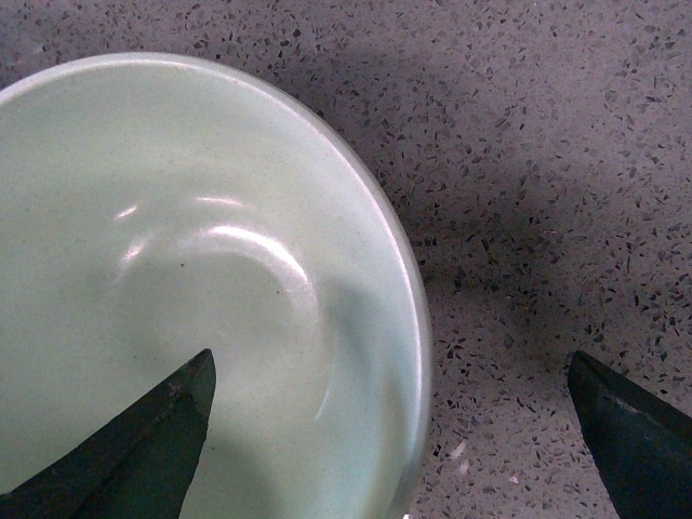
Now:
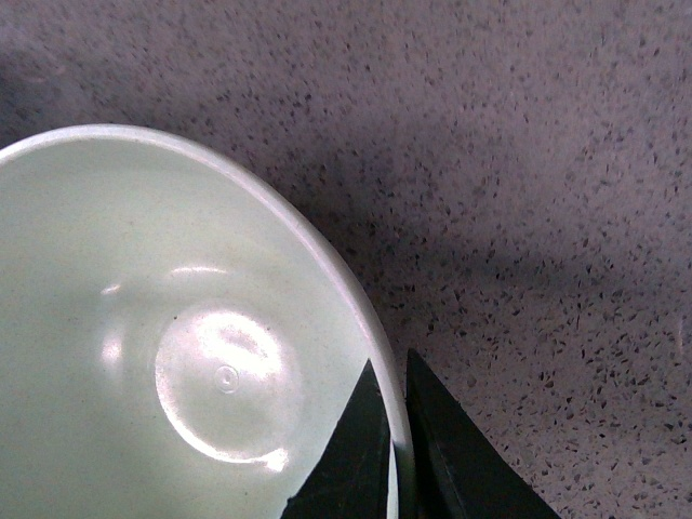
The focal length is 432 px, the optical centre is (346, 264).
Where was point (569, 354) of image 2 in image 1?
[620, 302]
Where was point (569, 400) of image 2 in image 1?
[623, 355]
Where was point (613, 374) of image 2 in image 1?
[673, 321]
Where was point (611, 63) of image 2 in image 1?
out of view
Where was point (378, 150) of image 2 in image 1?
[383, 87]
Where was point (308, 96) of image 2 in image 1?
[297, 32]
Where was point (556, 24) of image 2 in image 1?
out of view
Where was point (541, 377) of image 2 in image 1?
[588, 331]
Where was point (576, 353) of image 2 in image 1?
[629, 300]
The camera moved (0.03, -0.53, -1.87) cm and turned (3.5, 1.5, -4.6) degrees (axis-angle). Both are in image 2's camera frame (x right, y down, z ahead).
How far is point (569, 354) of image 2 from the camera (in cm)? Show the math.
Match in image 1: (620, 302)
Lens distortion: small
Corrected for the turn = (620, 302) rotated by (-3.5, -1.5, 4.6) degrees = (602, 349)
Disparity in x = 602 - 569 = 33 px
Pixels from centre = 602 - 346 = 256 px
Depth = (focal length * move right - pixels from centre * move ahead) / disparity = (432 * 0.03 - 256 * (-1.87)) / 33 = (12.96 - (-478.72)) / 33 = 491.68 / 33 = 14.9 cm
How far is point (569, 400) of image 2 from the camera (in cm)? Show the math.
Match in image 1: (623, 355)
Lens distortion: small
Corrected for the turn = (623, 355) rotated by (-3.5, -1.5, 4.6) degrees = (602, 403)
Disparity in x = 602 - 569 = 33 px
Pixels from centre = 602 - 346 = 256 px
Depth = (focal length * move right - pixels from centre * move ahead) / disparity = (432 * 0.03 - 256 * (-1.87)) / 33 = (12.96 - (-478.72)) / 33 = 491.68 / 33 = 14.9 cm
